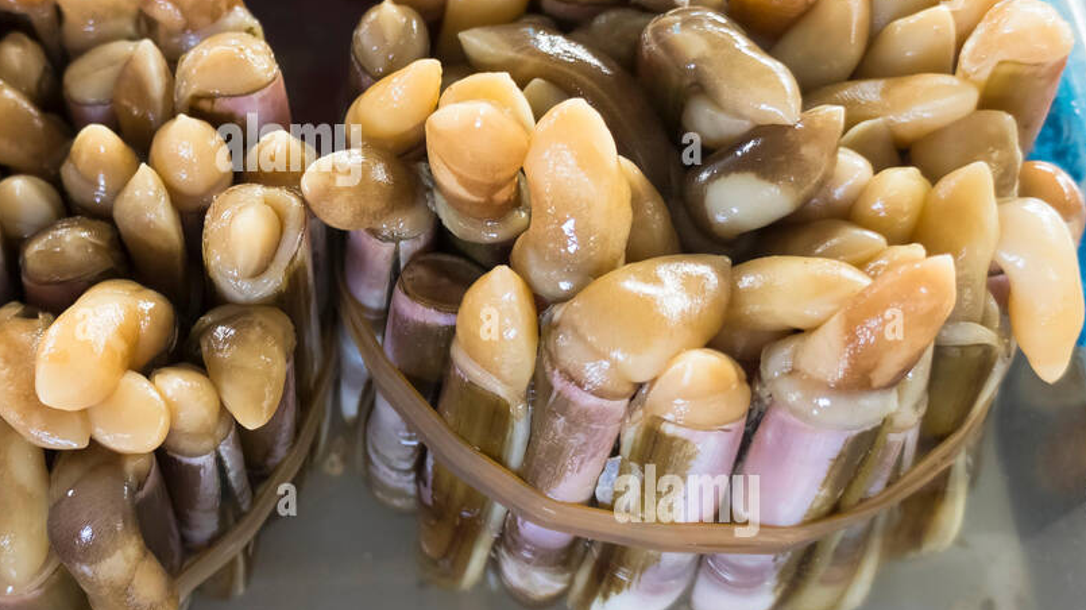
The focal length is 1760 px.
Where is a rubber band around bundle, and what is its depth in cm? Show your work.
Location: (638, 529)
Endpoints: (375, 393), (938, 477)
Size in pixels = √((938 - 375)² + (477 - 393)²) = 569 px
Actual size ≈ 7.8 cm
Depth = focal length × actual size / size in pixels = 1760 × 7.8 / 569 = 24.1 cm
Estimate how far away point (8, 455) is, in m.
0.223
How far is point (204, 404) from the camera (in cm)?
22.4
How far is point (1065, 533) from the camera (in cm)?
27.1
